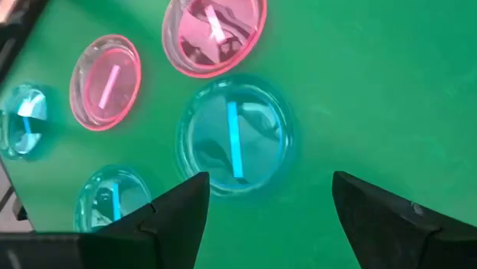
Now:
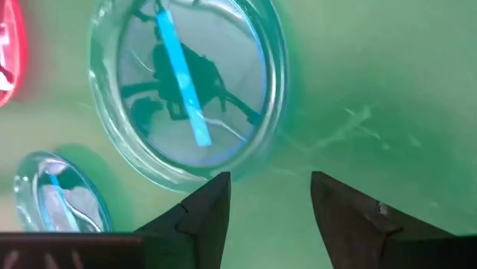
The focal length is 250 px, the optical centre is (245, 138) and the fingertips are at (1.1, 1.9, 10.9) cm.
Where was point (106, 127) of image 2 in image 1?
[178, 158]
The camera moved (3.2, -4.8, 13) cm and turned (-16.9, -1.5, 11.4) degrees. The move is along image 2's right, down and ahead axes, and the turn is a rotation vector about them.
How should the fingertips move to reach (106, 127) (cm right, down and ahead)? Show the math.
In image 1: (178, 158)
Lens distortion: small
With the camera's turn undone = (178, 158) rotated by (16.9, 1.5, -11.4) degrees = (182, 96)
Shift in x = 182 − 106 = 76 px
Pixels from centre = 182 − 245 = -63 px
Depth = (focal length × move right − pixels from centre × move ahead) / shift = (250 × 3.2 − (-63) × 13) / 76 = (800 − (-819)) / 76 = 1619 / 76 = 21.3 cm
Right of the camera ≈ -12.0 cm
Down from the camera ≈ -0.9 cm
Offset = (right, down, depth) − fingertips = (-12.0, -0.9, 21.3) − (1.1, 1.9, 10.9) = (-13.1, -2.8, 10.4) cm
Would closing now pinch that exact spot? no
